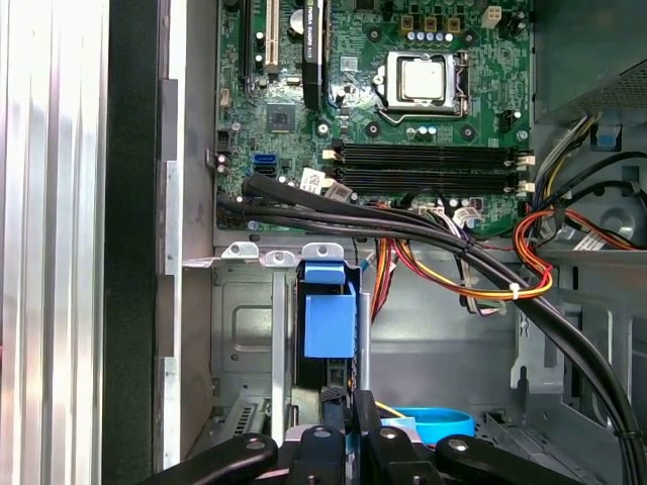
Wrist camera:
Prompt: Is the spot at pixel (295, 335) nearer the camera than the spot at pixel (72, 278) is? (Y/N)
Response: Y.

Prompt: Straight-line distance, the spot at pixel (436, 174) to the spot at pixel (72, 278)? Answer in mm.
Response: 302 millimetres.

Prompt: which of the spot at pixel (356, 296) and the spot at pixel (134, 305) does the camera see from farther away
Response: The spot at pixel (356, 296).

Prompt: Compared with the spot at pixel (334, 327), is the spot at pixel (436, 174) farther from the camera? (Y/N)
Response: Y.

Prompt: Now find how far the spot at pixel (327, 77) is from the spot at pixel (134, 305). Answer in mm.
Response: 209 millimetres.

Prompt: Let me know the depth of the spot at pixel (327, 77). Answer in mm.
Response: 282 millimetres.

